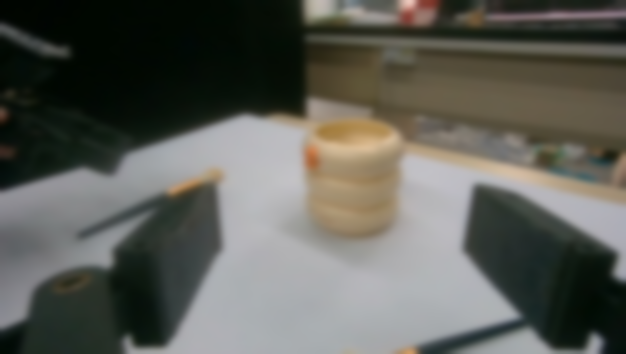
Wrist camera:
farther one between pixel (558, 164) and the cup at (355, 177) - Pixel (558, 164).
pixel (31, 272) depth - 30.6 cm.
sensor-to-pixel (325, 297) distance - 26.8 cm.
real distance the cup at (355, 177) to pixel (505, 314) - 16.1 cm.
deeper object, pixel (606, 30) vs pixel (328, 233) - Pixel (606, 30).
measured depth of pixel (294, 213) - 37.9 cm.
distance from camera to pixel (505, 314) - 24.5 cm.
